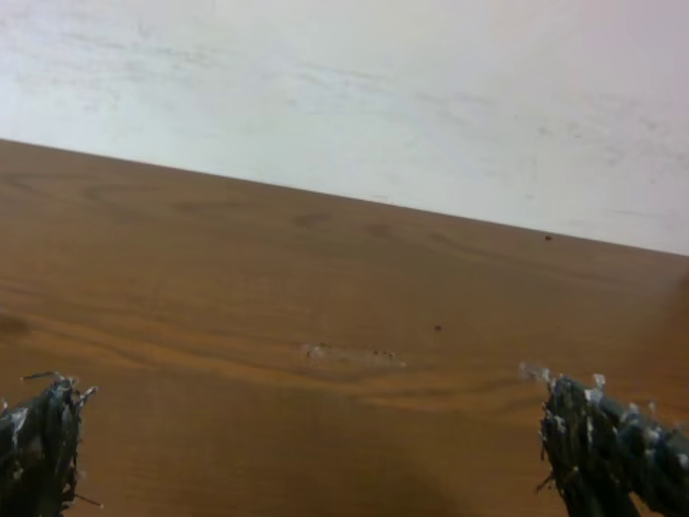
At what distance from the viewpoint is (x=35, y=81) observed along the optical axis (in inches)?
20.55

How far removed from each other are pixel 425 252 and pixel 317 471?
30.9cm

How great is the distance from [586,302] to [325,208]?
30.3 centimetres

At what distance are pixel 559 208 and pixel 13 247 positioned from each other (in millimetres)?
621

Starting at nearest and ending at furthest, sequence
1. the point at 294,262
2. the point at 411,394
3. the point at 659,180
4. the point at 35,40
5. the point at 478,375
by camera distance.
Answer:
1. the point at 411,394
2. the point at 478,375
3. the point at 294,262
4. the point at 35,40
5. the point at 659,180

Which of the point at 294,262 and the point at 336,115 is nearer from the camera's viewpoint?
the point at 294,262

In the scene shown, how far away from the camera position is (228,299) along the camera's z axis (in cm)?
38.6

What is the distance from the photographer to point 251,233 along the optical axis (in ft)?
1.59

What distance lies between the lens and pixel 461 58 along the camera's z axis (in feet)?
1.76

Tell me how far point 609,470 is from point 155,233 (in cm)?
43.7

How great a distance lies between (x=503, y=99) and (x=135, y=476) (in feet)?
1.74

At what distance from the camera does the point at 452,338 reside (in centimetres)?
40.7

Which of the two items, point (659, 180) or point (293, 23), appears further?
point (659, 180)

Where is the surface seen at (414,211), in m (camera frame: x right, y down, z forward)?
(0.089, -0.061, 0.617)

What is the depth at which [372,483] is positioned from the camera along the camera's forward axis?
272mm

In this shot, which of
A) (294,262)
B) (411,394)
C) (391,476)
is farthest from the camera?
(294,262)

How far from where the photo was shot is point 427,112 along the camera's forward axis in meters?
0.56

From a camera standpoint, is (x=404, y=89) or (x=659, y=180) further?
(x=659, y=180)

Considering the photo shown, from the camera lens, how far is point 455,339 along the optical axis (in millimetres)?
407

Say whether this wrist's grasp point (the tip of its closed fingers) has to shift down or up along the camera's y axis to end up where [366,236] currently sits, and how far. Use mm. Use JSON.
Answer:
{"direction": "up", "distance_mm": 60}

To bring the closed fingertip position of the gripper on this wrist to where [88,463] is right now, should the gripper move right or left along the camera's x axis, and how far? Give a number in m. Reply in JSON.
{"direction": "left", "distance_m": 0.131}

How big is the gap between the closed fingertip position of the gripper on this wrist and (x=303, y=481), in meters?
0.19

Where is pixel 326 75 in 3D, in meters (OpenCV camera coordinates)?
(-0.022, -0.212, 0.537)

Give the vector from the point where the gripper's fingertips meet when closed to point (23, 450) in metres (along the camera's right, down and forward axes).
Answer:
(-0.046, -0.002, -0.021)

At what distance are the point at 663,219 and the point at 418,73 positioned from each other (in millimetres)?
381

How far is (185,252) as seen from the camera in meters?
0.43

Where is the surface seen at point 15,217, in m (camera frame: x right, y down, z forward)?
(-0.316, -0.039, 0.417)
